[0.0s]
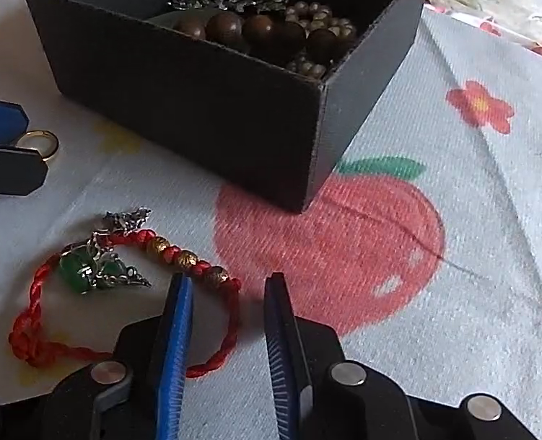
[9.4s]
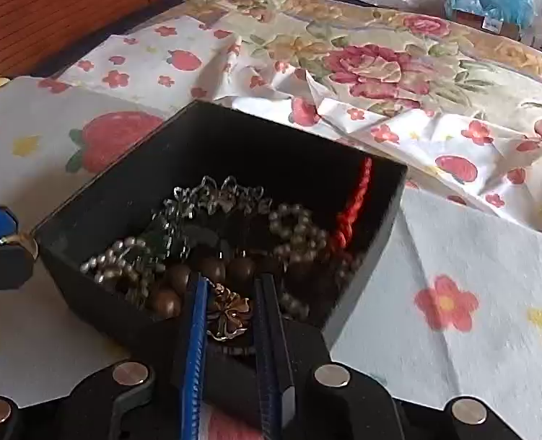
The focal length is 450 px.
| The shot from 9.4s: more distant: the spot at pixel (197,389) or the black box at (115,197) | black box at (115,197) |
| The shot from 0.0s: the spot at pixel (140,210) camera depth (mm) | 147 |
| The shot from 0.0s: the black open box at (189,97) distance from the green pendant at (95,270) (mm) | 61 |
